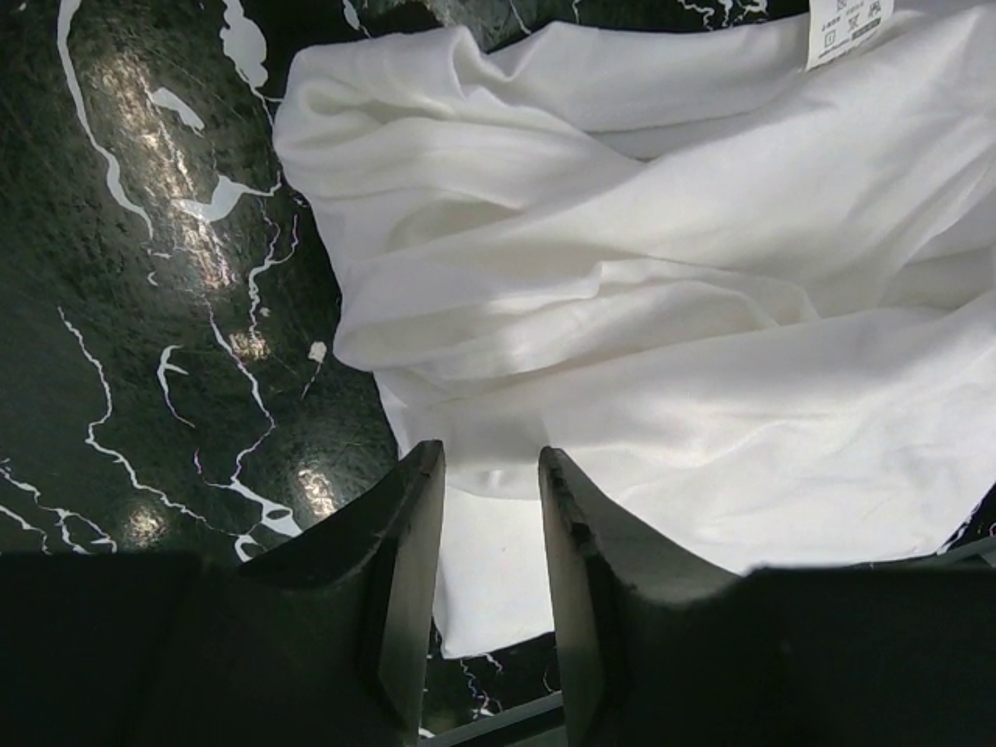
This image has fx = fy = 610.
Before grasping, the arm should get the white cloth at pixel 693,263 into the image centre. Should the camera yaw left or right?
right
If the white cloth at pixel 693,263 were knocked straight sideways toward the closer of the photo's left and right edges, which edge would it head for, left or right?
right
